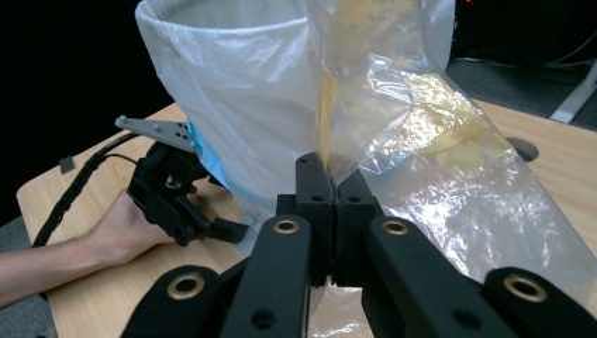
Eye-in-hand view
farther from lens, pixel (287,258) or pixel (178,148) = pixel (178,148)
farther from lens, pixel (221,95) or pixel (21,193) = pixel (21,193)
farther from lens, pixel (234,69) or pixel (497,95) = pixel (497,95)
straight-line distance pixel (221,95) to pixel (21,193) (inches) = 20.3
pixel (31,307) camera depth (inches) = 43.2
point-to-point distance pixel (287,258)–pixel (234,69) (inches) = 4.8
